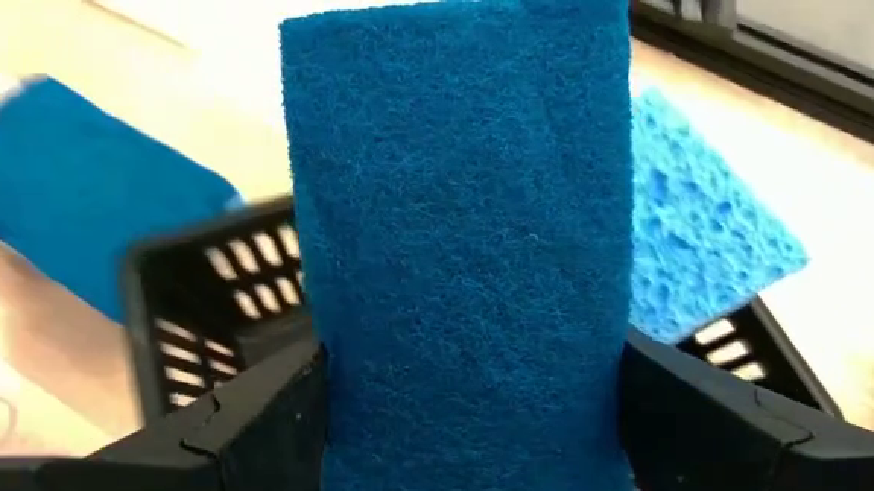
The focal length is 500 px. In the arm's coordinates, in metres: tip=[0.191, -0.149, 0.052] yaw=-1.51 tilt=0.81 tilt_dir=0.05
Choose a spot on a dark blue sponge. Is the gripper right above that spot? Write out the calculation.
Dark blue sponge: pixel (465, 192)
Where the gripper would land: (477, 356)
Offset right in the image ≈ -0.005 m
Offset up in the image ≈ 0.016 m
Image right, in the arm's axes = (cos(yaw), sin(yaw)) = (cos(-1.51), sin(-1.51)) = (0.061, -0.998)
Image up, in the arm's axes = (-sin(yaw), cos(yaw)) = (0.998, 0.061)
Move = offset right × image right + offset up × image up = -0.005 × (0.061, -0.998) + 0.016 × (0.998, 0.061) = (0.016, 0.006) m
Goal = tip + move = (0.191, -0.149) + (0.016, 0.006) = (0.207, -0.143) m
Length of the move = √(0.016² + 0.006²) = 0.017 m
Lined up (within 0.02 m)? 0.017 < 0.02, so yes
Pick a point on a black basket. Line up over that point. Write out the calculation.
Black basket: pixel (212, 278)
Where the gripper would land: (477, 356)
Offset right in the image ≈ -0.078 m
Offset up in the image ≈ 0.034 m
Image right, in the arm's axes = (cos(yaw), sin(yaw)) = (cos(-1.51), sin(-1.51)) = (0.061, -0.998)
Image up, in the arm's axes = (-sin(yaw), cos(yaw)) = (0.998, 0.061)
Move = offset right × image right + offset up × image up = -0.078 × (0.061, -0.998) + 0.034 × (0.998, 0.061) = (0.029, 0.080) m
Goal = tip + move = (0.191, -0.149) + (0.029, 0.080) = (0.220, -0.069) m
Length of the move = √(0.029² + 0.080²) = 0.085 m
Lined up before the move (within 0.02 m)? 0.085 ≥ 0.02, so no
